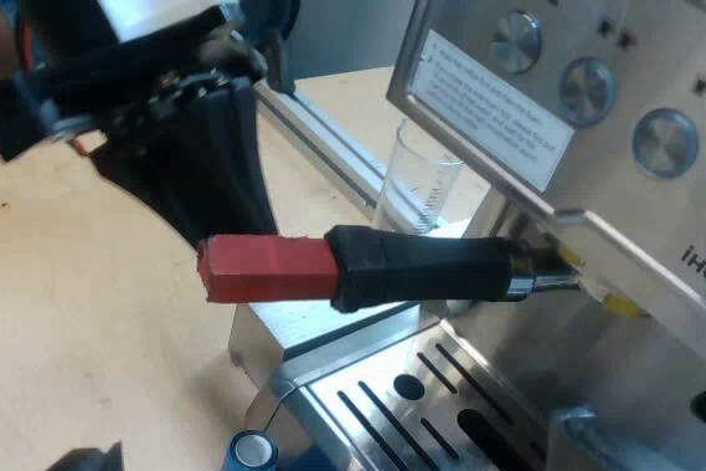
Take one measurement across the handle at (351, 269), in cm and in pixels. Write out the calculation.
True size ≈ 14.5 cm
Edge pixels: (197, 269), (573, 269)
Size in pixels = 573 − 197 = 376 px
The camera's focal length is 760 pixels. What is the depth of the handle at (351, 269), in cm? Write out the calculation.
Distance from the camera = focal length × true size / size in pixels = 760 × 14.5 / 376 = 29.3 cm
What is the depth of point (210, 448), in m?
0.440
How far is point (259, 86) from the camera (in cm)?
70.5
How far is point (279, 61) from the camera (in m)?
0.685
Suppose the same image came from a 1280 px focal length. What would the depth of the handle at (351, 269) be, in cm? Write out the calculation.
Distance from the camera = focal length × true size / size in pixels = 1280 × 14.5 / 376 = 49.4 cm
